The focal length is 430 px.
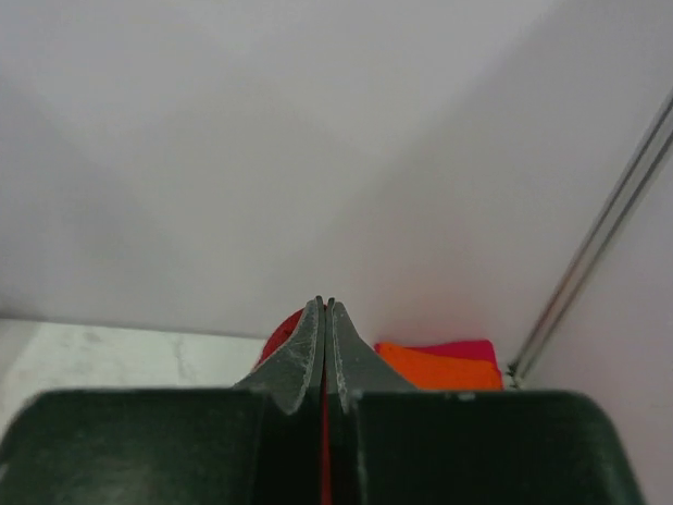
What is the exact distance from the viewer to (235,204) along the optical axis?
2.131 ft

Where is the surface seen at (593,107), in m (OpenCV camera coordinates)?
(0.338, -0.191, 0.558)

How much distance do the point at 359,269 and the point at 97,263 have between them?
1.483 feet

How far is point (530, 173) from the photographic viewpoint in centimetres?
61.6

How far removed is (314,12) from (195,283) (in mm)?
479

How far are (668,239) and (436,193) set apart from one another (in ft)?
0.979

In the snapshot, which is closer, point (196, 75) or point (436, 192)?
point (196, 75)

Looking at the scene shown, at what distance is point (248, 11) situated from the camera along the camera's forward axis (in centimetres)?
49.5

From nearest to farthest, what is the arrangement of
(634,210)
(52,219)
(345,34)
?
(345,34)
(634,210)
(52,219)

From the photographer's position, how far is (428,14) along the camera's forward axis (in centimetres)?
49.9

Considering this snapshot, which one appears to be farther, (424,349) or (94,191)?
(424,349)

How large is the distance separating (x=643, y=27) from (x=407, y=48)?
279 mm

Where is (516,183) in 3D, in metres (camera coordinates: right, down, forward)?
(0.265, -0.101, 0.625)

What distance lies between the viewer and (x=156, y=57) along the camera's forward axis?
522 mm

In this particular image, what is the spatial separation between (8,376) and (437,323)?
762mm

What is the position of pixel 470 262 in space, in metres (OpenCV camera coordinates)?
(0.226, 0.017, 0.719)

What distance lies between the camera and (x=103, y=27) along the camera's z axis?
50.1 cm

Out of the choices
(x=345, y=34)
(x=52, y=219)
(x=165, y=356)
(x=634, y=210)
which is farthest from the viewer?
(x=165, y=356)

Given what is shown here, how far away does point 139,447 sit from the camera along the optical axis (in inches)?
1.23

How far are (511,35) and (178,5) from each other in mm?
398

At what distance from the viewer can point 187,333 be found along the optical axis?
81.8cm

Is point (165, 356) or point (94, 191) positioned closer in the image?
point (94, 191)

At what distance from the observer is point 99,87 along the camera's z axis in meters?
0.542
